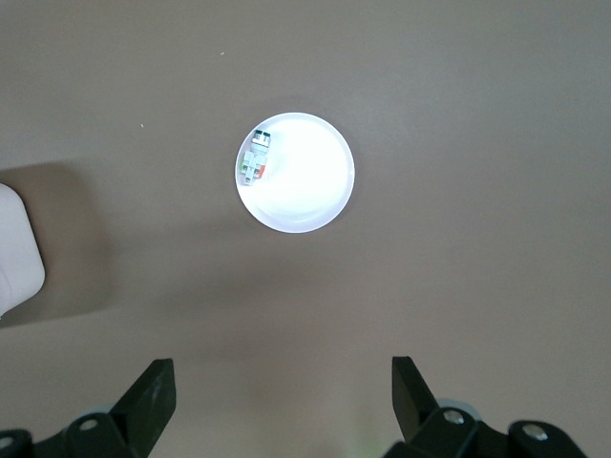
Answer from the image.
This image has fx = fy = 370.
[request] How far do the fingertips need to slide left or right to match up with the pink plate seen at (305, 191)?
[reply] 12 mm to the right
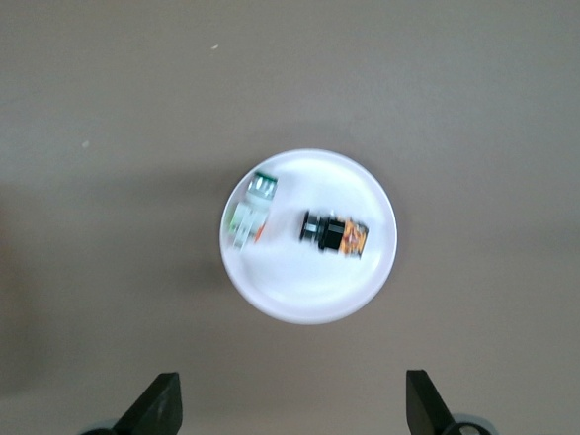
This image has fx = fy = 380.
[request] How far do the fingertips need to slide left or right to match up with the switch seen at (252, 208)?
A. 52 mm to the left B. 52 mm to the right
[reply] A.
